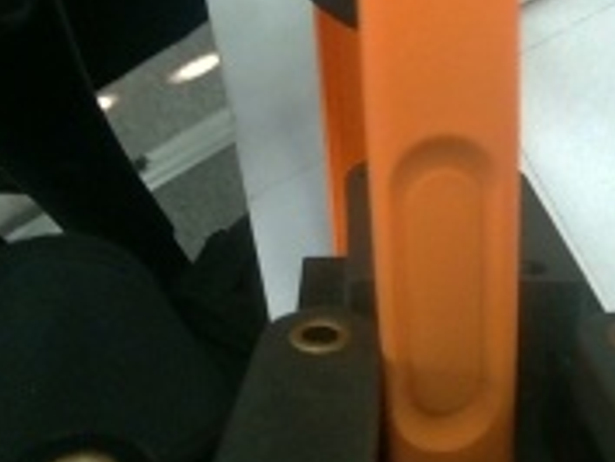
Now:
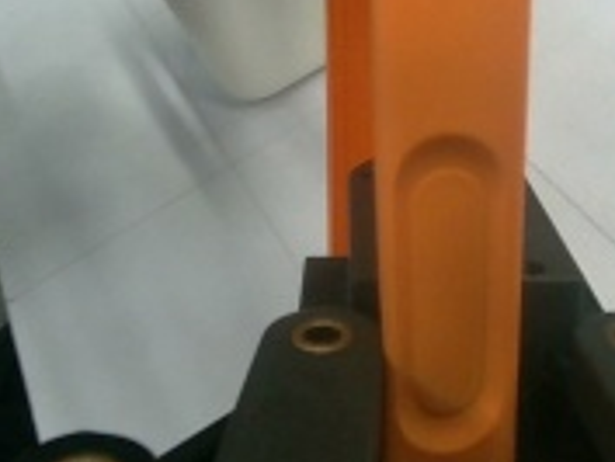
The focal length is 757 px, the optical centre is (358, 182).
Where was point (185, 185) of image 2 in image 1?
hidden
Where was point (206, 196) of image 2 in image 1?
hidden
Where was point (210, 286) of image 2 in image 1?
hidden
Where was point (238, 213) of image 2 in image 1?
hidden
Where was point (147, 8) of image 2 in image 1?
out of view
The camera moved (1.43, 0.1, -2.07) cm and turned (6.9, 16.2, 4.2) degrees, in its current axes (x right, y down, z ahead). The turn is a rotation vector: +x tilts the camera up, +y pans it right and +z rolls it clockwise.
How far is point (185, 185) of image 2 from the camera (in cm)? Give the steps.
Match in image 1: hidden, so can't triangulate
Depth by eye ≈ 31.9 cm
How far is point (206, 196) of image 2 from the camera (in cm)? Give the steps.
Match in image 1: hidden, so can't triangulate
Depth by eye ≈ 31.2 cm
